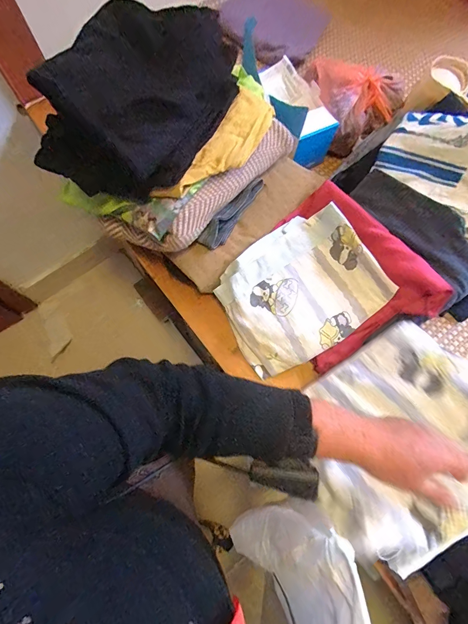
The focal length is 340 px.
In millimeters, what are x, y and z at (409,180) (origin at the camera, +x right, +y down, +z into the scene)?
(287, -216, 558)

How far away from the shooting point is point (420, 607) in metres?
0.43

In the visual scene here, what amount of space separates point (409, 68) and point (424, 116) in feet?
1.37

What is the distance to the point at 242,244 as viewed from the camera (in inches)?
23.86

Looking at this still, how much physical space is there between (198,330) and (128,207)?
25.1 cm

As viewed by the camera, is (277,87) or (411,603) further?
(277,87)

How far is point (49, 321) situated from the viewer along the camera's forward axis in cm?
143.0

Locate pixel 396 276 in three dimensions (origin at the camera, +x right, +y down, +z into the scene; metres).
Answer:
(0.257, -0.056, 0.540)

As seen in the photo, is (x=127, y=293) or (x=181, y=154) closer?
(x=181, y=154)

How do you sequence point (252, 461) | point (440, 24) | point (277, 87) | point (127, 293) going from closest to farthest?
1. point (252, 461)
2. point (277, 87)
3. point (440, 24)
4. point (127, 293)

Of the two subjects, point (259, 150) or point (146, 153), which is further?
point (259, 150)

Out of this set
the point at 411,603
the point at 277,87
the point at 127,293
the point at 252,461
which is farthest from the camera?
the point at 127,293

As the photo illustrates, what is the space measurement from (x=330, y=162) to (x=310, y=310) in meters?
0.38

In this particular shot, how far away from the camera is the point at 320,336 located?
0.57 m

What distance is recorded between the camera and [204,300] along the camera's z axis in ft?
2.17

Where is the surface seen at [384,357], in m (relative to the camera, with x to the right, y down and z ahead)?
(0.219, 0.065, 0.495)

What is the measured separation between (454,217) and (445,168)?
8.7 cm

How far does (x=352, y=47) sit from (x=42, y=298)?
1289 mm

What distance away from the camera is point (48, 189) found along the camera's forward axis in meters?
1.04

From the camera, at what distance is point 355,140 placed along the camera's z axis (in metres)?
0.71

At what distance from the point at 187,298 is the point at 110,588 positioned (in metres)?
0.47

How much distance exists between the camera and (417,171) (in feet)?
1.81

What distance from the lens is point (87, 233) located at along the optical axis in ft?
4.07
